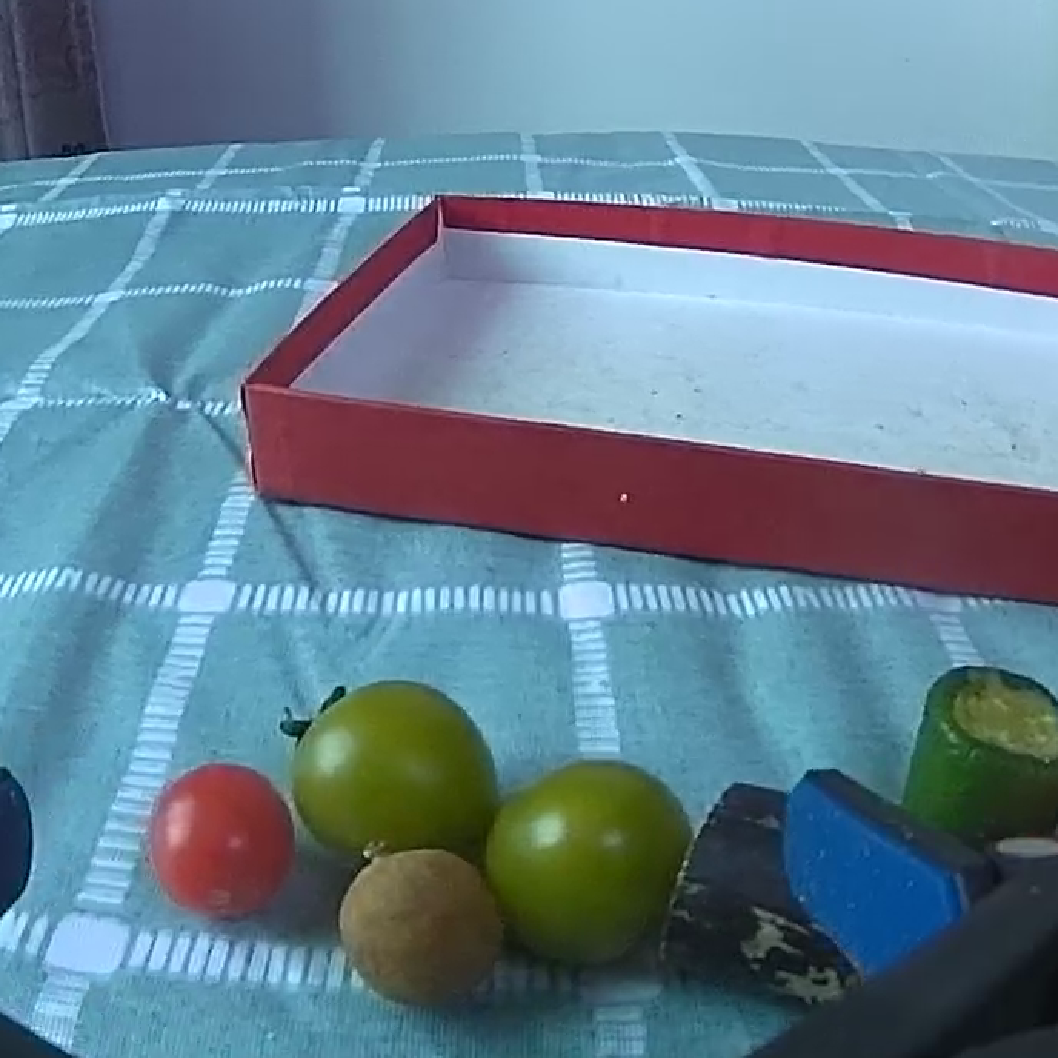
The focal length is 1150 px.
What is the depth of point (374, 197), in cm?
55.1
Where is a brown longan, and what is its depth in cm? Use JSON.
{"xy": [422, 928], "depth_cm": 16.5}
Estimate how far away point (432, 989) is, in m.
0.166
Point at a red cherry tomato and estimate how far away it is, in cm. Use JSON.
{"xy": [222, 861], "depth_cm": 18.4}
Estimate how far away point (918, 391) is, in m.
0.357
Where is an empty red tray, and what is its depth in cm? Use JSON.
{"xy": [812, 511], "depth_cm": 26.0}
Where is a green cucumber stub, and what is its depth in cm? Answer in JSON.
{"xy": [988, 769], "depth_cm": 17.9}
